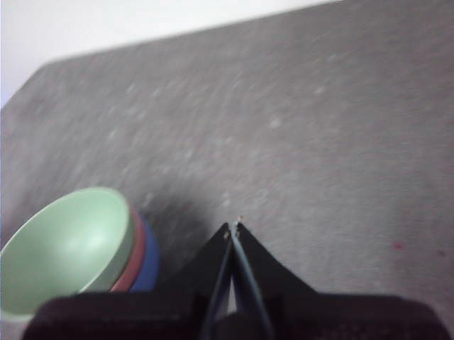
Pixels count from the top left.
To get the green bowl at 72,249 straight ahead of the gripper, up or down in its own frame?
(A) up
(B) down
B
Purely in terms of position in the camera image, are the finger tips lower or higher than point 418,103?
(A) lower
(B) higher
A
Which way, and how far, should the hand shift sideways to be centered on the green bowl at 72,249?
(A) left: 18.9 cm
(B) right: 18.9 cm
A
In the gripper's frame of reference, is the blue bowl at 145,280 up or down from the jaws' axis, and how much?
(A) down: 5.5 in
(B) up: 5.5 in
A
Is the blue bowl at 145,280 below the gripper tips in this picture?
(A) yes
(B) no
A
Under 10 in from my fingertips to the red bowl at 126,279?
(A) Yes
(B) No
A
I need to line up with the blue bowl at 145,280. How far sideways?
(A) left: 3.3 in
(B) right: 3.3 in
A
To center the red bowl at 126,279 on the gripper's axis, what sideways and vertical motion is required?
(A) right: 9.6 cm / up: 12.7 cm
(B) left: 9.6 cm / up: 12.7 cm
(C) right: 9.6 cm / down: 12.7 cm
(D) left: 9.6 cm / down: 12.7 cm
D
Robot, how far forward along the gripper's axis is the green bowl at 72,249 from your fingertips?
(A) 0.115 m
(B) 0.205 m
B
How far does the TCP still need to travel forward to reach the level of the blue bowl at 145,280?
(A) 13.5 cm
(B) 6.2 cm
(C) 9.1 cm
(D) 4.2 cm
A
